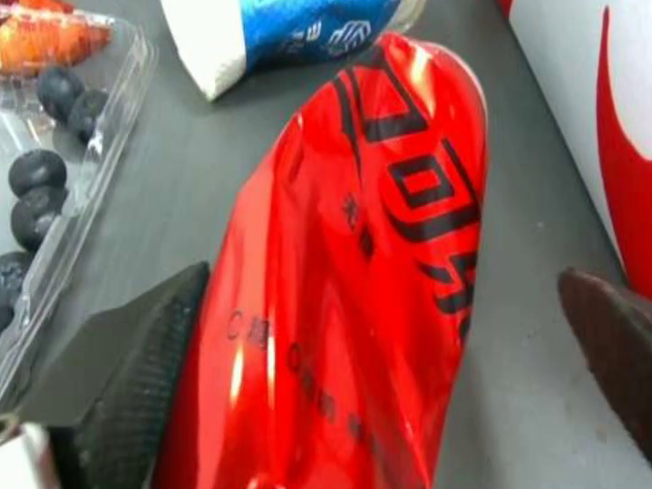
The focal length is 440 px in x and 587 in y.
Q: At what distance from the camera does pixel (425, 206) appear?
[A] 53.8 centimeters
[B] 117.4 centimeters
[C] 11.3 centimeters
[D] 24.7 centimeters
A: C
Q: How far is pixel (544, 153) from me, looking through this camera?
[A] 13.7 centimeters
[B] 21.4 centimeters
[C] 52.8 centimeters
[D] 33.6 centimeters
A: B
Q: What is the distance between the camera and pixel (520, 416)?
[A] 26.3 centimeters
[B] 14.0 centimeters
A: B
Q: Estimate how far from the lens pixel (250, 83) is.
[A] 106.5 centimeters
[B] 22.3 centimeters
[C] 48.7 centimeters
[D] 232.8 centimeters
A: B
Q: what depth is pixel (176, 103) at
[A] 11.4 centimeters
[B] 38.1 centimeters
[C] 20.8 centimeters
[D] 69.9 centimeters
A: C
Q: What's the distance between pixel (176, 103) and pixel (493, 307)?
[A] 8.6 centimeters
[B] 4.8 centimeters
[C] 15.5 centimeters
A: C
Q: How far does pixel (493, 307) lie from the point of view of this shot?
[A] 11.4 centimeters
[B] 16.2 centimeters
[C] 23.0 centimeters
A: B
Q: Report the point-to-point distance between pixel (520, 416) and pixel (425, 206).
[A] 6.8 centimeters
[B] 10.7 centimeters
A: A
